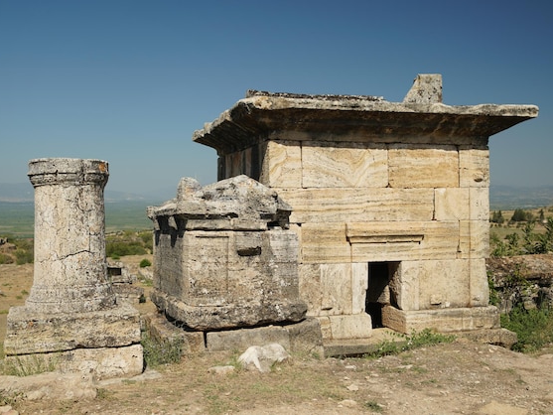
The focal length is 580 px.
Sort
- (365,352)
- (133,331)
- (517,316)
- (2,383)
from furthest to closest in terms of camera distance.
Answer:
(517,316) > (365,352) > (133,331) > (2,383)

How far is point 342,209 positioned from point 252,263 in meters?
1.69

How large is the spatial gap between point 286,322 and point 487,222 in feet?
11.1

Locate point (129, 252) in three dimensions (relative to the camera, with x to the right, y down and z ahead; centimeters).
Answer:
(-782, 240, 3073)

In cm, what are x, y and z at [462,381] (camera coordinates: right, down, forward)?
(171, 160, 538)

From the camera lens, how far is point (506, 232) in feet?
112

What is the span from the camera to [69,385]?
4.52m

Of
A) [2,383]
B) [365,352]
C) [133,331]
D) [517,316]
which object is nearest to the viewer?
[2,383]

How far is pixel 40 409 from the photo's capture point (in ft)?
13.9

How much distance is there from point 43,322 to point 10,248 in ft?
116

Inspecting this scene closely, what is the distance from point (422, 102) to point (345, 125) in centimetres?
115

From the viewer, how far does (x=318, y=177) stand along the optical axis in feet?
23.6

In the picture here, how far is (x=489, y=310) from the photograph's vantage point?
7773 mm

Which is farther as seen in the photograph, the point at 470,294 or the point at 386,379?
the point at 470,294

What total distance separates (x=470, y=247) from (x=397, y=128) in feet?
6.21

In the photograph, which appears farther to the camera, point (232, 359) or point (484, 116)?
point (484, 116)

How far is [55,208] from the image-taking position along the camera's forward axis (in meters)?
5.51

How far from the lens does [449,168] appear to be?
7723 millimetres

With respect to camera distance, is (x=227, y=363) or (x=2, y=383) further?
(x=227, y=363)

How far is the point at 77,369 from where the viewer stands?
5139 millimetres

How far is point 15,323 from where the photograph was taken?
5.06m

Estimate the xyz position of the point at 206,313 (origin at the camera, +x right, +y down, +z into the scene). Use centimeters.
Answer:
(-70, 105, 578)

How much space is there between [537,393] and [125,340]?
12.1 ft
